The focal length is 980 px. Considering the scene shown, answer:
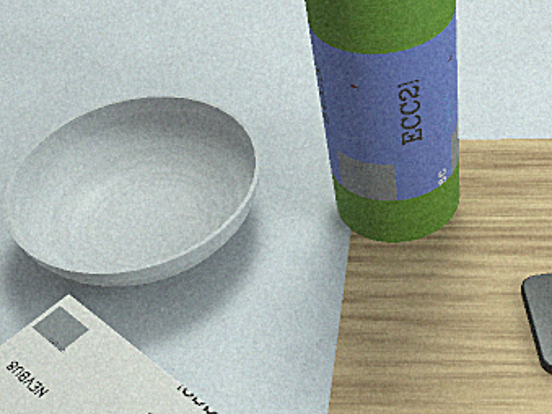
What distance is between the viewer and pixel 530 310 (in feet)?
1.97

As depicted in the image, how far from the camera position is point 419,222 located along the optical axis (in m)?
0.66

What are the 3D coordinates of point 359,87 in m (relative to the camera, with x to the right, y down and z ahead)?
(0.049, -0.070, 0.584)

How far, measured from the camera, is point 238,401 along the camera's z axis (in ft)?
1.96

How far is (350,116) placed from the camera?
604 mm

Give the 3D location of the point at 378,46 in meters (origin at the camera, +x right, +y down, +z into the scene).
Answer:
(0.058, -0.089, 0.560)

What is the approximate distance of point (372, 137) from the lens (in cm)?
60.9

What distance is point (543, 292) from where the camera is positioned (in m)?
0.61

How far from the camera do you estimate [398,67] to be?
1.871ft

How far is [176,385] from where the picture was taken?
1.769 ft

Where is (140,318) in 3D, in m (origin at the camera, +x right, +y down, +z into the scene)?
(-0.090, 0.074, 0.659)

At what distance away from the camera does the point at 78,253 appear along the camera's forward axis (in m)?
0.70
